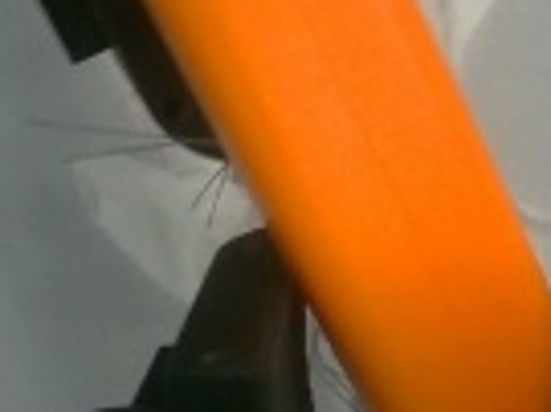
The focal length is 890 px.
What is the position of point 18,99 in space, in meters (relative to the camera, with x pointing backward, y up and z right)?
(-0.200, 0.023, -0.055)

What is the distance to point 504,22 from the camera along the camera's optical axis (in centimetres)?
21.0

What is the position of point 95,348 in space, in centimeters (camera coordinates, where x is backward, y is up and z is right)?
(-18.3, -2.9, -3.6)

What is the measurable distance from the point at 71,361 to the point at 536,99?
0.390 ft

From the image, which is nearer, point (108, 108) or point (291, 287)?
point (291, 287)

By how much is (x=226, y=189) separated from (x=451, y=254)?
112 mm

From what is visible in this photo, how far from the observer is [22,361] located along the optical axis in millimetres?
183

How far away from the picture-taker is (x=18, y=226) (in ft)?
0.628

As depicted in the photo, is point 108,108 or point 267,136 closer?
point 267,136

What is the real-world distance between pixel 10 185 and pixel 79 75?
0.095 feet

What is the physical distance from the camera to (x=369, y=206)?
0.279 ft

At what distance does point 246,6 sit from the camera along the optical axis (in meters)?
0.084

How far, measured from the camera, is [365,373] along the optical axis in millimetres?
88

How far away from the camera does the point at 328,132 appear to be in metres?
0.085

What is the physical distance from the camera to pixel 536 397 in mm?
86

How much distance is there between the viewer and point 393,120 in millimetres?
84

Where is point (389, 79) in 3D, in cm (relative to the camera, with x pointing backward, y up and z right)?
(-8.4, 1.2, 1.1)

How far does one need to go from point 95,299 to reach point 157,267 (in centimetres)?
1.4

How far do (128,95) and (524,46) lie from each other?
0.093 metres

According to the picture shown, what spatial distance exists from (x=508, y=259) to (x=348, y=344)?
0.059 feet
